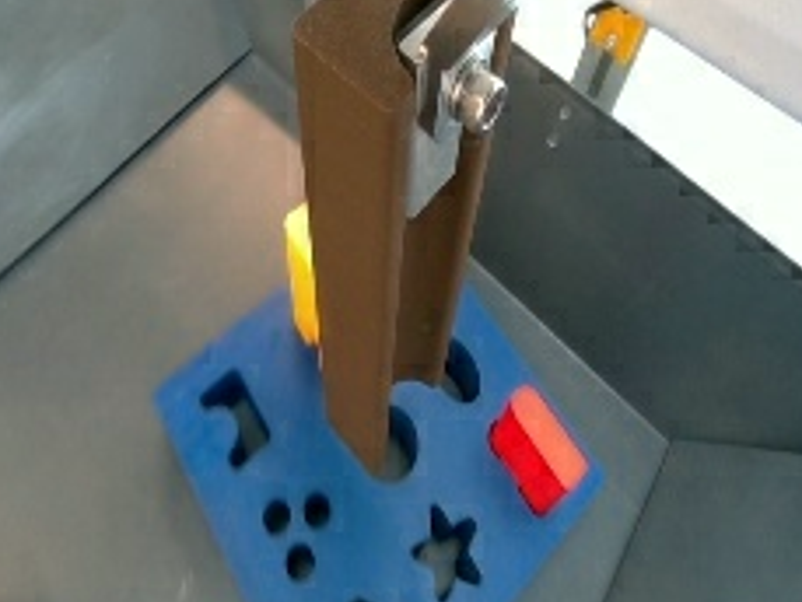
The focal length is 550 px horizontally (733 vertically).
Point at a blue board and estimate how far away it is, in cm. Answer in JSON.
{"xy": [327, 554], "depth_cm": 34.9}
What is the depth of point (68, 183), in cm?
49.2
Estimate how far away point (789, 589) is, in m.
0.324
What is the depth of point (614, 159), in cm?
38.7
